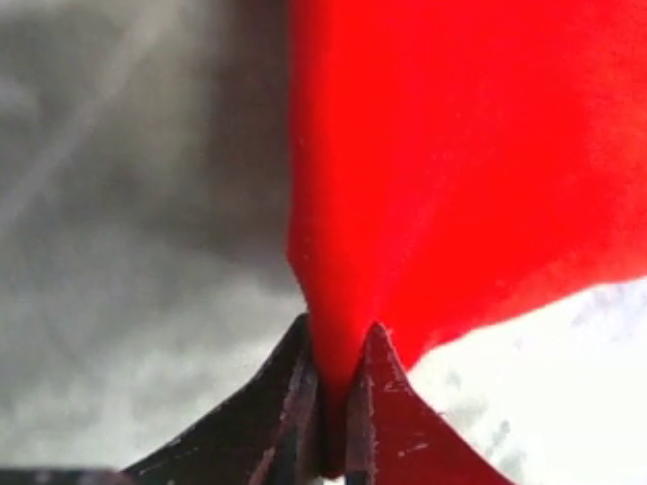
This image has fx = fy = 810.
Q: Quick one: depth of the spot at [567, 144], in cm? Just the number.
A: 19.8
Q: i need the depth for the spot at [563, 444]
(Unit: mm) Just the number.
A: 382
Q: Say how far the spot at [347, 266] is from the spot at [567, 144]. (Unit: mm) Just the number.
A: 75
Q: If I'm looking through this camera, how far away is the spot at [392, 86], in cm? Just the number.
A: 15.1
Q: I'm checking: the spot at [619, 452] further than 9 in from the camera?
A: yes
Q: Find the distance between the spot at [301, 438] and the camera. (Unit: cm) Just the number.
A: 9.2
